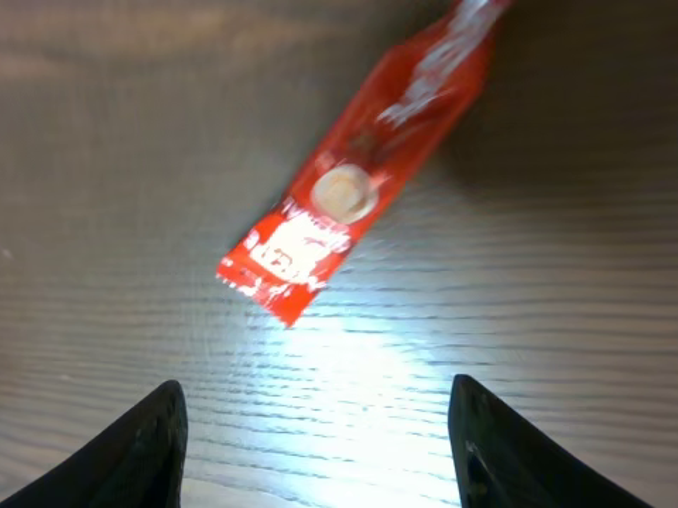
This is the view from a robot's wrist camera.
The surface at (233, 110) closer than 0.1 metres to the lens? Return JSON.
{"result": false}
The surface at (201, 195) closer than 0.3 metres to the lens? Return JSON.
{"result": true}
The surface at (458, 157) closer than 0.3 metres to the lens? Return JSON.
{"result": true}
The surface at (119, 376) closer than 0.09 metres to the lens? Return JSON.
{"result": false}
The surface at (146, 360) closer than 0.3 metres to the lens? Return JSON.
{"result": true}
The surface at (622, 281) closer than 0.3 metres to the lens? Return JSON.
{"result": true}
